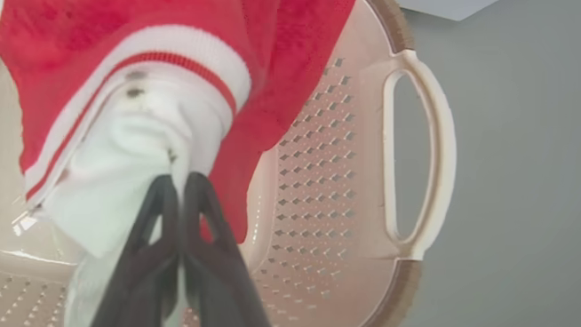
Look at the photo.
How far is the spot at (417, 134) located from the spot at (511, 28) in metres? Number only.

0.189

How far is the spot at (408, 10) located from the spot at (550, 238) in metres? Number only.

0.279

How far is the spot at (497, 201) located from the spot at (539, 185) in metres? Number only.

0.060

